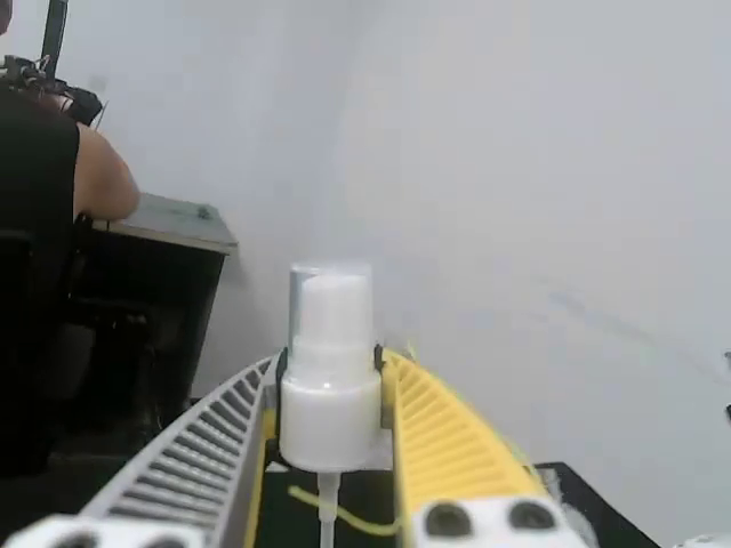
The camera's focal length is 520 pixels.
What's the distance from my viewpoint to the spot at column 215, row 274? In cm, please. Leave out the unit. 167.2
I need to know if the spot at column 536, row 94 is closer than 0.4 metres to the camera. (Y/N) N
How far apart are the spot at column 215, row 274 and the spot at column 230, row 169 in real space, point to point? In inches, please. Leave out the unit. 13.4
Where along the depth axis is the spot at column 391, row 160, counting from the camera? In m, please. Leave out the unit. 1.282
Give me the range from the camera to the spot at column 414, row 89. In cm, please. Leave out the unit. 123.2
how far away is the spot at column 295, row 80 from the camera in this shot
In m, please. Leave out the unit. 1.584
